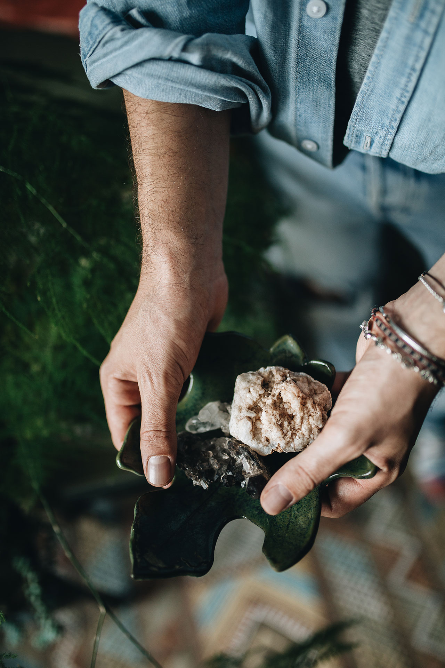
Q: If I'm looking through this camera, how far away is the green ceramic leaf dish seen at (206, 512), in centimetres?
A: 31.3 centimetres
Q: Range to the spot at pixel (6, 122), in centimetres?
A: 42.9 centimetres
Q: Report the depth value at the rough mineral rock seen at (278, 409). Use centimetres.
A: 32.4 centimetres
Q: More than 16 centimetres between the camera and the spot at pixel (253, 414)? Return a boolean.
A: True
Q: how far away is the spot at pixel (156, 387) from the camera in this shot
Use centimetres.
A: 34.3 centimetres
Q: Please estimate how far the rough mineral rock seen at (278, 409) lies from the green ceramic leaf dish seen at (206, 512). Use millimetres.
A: 84 millimetres
